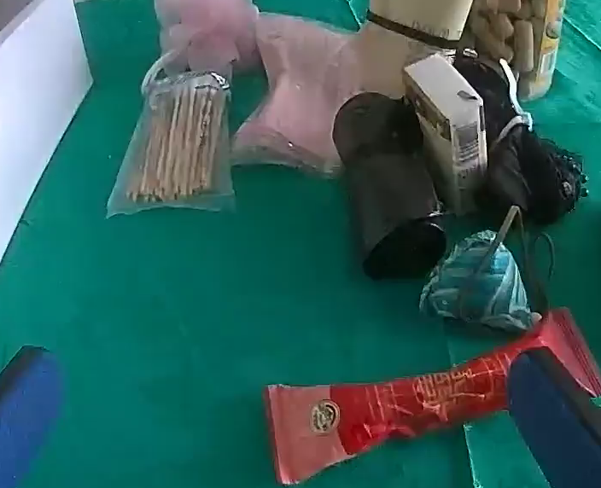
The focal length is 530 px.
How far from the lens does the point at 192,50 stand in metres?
0.369

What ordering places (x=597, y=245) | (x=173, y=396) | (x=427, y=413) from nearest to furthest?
1. (x=427, y=413)
2. (x=173, y=396)
3. (x=597, y=245)

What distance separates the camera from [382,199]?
242mm

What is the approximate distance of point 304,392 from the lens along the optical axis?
20.0cm

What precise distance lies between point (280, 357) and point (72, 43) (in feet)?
1.007

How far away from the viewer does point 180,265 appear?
26.5 centimetres

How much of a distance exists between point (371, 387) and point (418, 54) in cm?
22.3

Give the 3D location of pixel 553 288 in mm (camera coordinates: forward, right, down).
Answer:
(240, 125, 24)

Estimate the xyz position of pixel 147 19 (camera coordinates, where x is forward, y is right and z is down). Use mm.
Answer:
(510, -164, -239)

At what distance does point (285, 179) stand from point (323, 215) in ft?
0.125

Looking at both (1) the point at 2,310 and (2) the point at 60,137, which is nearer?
(1) the point at 2,310

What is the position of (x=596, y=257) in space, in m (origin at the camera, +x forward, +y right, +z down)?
(0.252, 0.159, 0.010)

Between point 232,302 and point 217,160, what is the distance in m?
0.100

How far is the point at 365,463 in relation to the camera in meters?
0.190

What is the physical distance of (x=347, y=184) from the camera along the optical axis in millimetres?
276

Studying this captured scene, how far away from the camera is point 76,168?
32.9 cm

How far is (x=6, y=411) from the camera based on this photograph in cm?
8.6

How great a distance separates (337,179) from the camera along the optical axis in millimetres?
307

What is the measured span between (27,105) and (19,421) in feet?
0.920

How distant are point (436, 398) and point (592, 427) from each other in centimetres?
10.5

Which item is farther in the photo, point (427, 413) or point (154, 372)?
point (154, 372)

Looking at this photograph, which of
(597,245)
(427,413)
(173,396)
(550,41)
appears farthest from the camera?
(550,41)

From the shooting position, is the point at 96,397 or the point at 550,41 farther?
the point at 550,41
